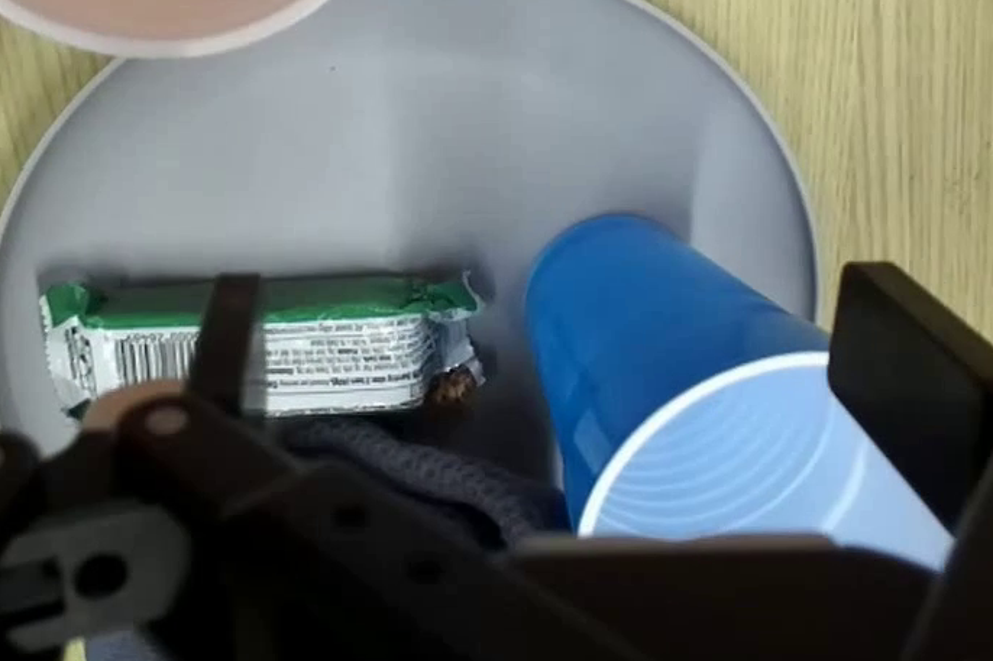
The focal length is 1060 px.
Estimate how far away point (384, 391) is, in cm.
32.2
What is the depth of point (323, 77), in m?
0.311
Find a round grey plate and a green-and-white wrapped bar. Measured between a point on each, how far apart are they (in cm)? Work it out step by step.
Round grey plate: pixel (427, 117), depth ≈ 31.8 cm
Green-and-white wrapped bar: pixel (343, 355), depth ≈ 31.7 cm
Difference across the image ≈ 7.6 cm
Depth difference = 31.8 - 31.7 = 0.1 cm
Total distance = √(difference across the image² + depth difference²) = √(7.6² + 0.1²) = 7.6 cm
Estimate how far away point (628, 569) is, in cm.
9.1
